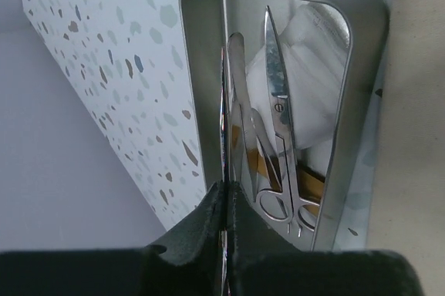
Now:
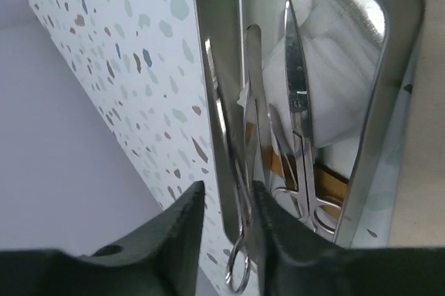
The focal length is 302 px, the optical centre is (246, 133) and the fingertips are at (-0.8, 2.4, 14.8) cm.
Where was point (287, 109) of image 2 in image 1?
[269, 113]
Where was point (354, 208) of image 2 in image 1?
[333, 207]
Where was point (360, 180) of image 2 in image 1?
[336, 181]
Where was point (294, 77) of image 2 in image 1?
[275, 82]
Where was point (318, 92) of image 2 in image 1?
[297, 96]
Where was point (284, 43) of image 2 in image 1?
[265, 50]
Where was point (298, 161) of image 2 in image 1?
[282, 163]
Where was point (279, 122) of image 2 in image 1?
[262, 125]
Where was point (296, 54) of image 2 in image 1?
[276, 60]
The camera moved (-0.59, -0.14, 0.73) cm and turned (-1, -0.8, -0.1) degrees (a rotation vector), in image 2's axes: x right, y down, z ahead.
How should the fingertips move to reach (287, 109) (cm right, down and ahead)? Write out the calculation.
Match in image 1: (269, 113)
Lens distortion: small
Without the rotation = (269, 113) rotated by (1, 0.8, 0.1) degrees = (273, 108)
Disparity in x = 273 - 287 = -14 px
Pixels from centre = 273 - 246 = 27 px
Depth = (focal length · move right - pixels from centre · move ahead) / disparity = (302 · (-0.59) - 27 · 0.73) / (-14) = (-178.18 - 19.71) / (-14) = -197.89 / (-14) = 14.1 cm
Right of the camera = (x - centre x) · depth / focal length = (287 - 246) · 14.1 / 302 = 1.9 cm
Down from the camera = (y - centre y) · depth / focal length = (109 - 133) · 14.1 / 302 = -1.1 cm
Offset = (right, down, depth) - fingertips = (1.9, -1.1, 14.1) - (-0.8, 2.4, 14.8) = (2.7, -3.5, -0.7) cm
Between the fingers? no
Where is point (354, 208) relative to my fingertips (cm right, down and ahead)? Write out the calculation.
Match in image 1: (333, 207)
Lens distortion: small
Without the rotation = (333, 207) rotated by (1, 0.8, 0.1) degrees = (337, 202)
Disparity in x = 337 - 354 = -17 px
Pixels from centre = 337 - 246 = 91 px
Depth = (focal length · move right - pixels from centre · move ahead) / disparity = (302 · (-0.59) - 91 · 0.73) / (-17) = (-178.18 - 66.43) / (-17) = -244.61 / (-17) = 14.4 cm
Right of the camera = (x - centre x) · depth / focal length = (354 - 246) · 14.4 / 302 = 5.1 cm
Down from the camera = (y - centre y) · depth / focal length = (208 - 133) · 14.4 / 302 = 3.6 cm
Offset = (right, down, depth) - fingertips = (5.1, 3.6, 14.4) - (-0.8, 2.4, 14.8) = (5.9, 1.2, -0.4) cm
Between the fingers? no
